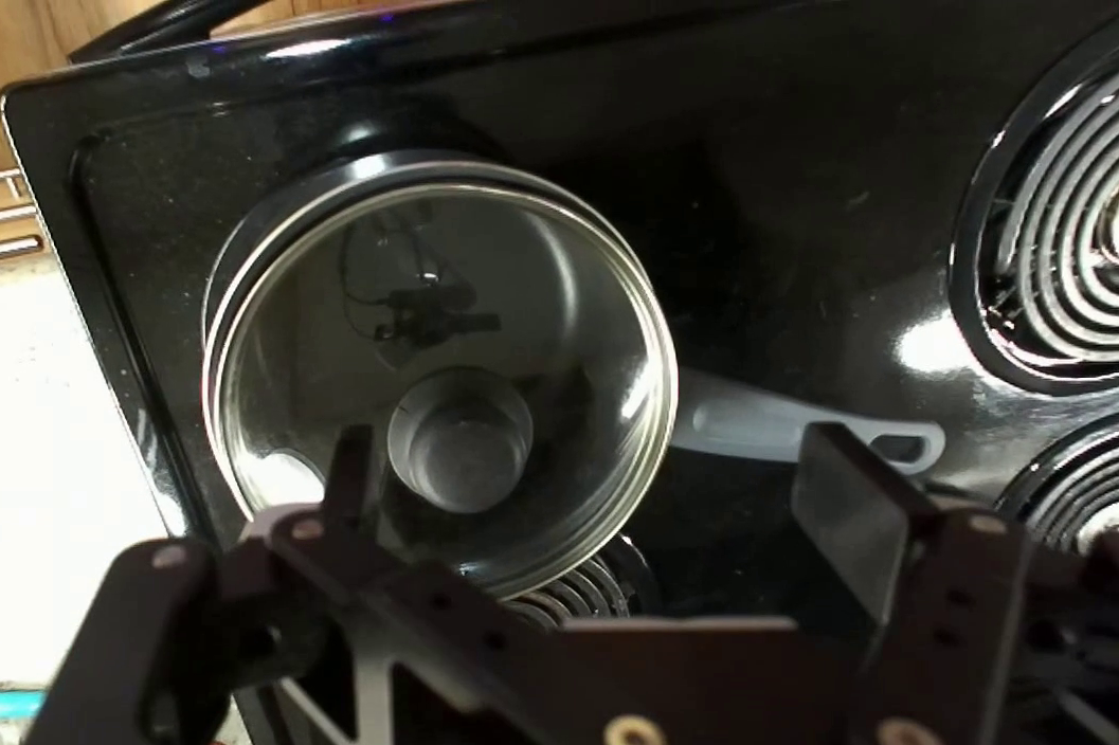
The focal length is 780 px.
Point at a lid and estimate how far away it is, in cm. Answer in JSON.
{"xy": [449, 321], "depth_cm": 40.2}
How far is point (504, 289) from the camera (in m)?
0.397
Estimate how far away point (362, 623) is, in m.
0.094
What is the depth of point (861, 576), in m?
0.136
